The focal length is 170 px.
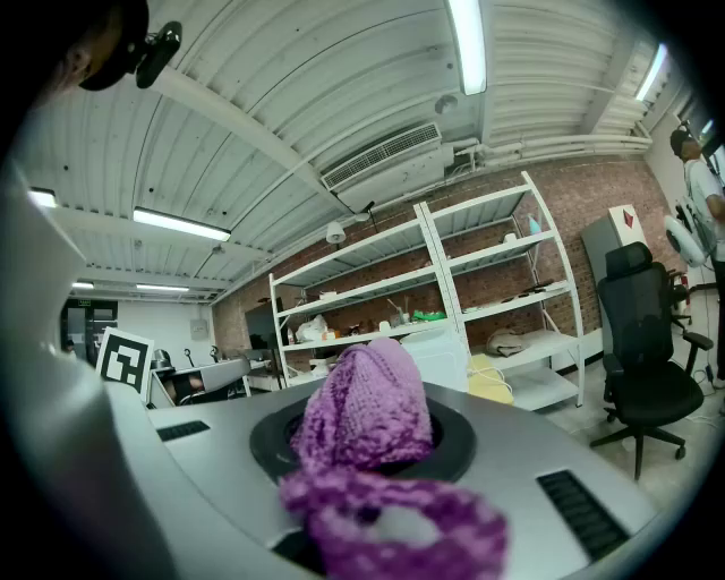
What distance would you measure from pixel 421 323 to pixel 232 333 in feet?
15.174

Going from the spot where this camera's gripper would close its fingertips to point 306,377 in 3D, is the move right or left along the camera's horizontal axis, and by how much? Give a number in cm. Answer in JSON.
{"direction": "left", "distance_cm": 72.1}

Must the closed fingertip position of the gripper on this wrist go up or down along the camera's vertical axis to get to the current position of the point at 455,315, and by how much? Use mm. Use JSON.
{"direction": "down", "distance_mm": 126}

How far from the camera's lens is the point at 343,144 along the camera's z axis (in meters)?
1.449

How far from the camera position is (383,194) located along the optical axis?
191.7cm

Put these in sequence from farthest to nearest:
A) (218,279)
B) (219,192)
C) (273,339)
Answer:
(218,279) > (273,339) > (219,192)

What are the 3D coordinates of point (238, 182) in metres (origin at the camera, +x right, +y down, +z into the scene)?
(-1.448, -1.230, 1.474)

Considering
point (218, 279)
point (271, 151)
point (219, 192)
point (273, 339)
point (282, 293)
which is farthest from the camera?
point (218, 279)

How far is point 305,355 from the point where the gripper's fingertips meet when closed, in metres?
2.863

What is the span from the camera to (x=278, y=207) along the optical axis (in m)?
2.103

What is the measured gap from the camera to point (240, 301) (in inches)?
139.74

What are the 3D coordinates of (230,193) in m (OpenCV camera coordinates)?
(-1.625, -1.178, 1.558)

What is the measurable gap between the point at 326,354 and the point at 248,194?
2248 mm

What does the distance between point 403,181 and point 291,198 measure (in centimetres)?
145.8

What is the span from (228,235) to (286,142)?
4.311ft

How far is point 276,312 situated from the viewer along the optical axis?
2028 mm

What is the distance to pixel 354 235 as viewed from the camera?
2362 mm

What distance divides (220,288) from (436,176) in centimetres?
528.5

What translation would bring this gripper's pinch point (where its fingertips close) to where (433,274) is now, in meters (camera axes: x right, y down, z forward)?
(0.667, -0.218, 1.511)

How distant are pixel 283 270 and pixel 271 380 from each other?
79.66 inches

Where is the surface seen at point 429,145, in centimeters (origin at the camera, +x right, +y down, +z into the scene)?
(63.7, -146.6, 134.9)

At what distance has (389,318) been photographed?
2.085 m

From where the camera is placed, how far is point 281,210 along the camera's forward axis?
85.51 inches

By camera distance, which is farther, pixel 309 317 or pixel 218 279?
pixel 218 279

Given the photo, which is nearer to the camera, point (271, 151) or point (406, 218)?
point (271, 151)

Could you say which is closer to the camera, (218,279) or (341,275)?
(341,275)

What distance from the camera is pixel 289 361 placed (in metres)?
2.761
